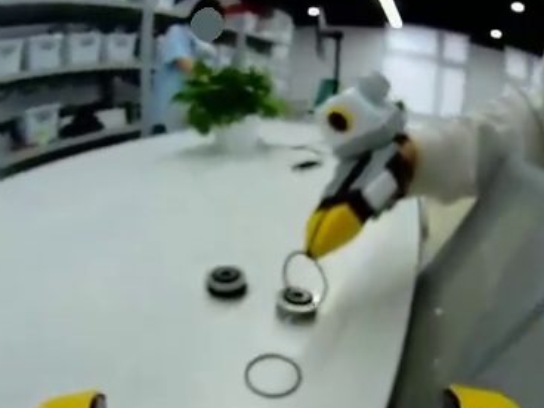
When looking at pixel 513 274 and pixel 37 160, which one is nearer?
pixel 513 274

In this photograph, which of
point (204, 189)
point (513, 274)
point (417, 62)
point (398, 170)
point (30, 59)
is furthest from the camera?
point (417, 62)

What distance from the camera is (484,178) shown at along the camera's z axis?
1.036ft

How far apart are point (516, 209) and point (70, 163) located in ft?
3.854

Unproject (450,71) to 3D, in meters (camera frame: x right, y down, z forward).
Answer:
(2.852, -2.256, 4.229)

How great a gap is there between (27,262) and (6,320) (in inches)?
5.18

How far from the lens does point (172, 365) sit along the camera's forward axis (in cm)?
21.9

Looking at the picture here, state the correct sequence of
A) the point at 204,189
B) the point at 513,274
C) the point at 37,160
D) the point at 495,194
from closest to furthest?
1. the point at 513,274
2. the point at 495,194
3. the point at 204,189
4. the point at 37,160

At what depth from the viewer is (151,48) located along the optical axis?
234.7 centimetres

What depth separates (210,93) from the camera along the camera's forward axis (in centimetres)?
90.3

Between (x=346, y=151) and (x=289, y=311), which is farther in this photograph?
(x=346, y=151)

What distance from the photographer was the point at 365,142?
0.294 metres

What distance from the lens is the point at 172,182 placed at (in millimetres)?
690

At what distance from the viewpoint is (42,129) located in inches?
72.09

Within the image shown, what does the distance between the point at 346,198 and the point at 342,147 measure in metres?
0.076

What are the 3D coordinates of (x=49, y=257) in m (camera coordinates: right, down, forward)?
(-0.313, 0.064, 0.358)

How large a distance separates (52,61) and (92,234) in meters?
2.037

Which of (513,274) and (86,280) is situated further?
(86,280)

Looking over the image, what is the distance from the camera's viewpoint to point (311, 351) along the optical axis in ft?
0.802

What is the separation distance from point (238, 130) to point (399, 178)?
2.551ft

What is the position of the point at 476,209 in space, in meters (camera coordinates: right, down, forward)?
(0.251, -0.002, 0.329)

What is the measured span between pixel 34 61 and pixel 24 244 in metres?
1.952

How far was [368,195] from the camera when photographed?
0.255m
